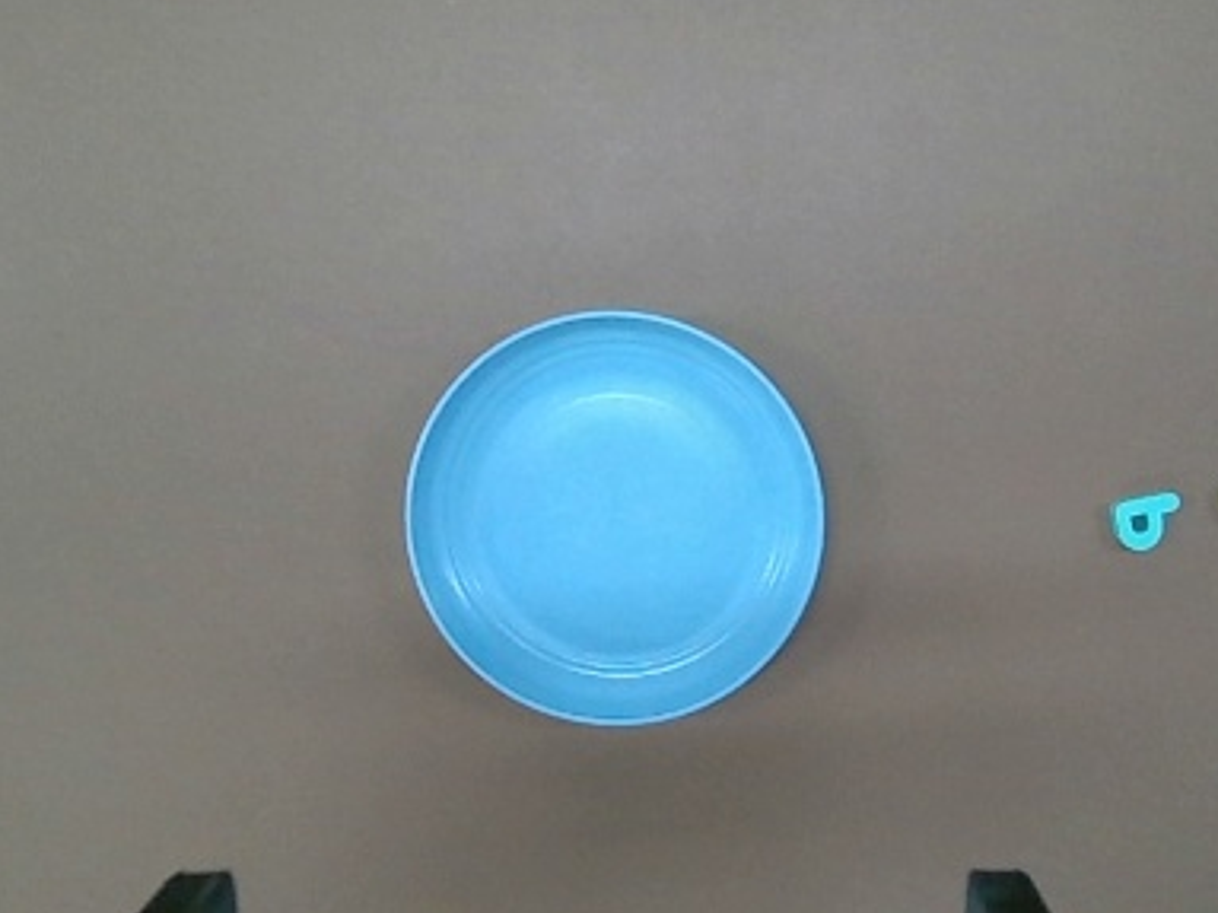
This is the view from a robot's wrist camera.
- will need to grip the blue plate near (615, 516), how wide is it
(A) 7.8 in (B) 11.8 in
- (A)
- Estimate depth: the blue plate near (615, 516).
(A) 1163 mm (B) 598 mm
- (B)
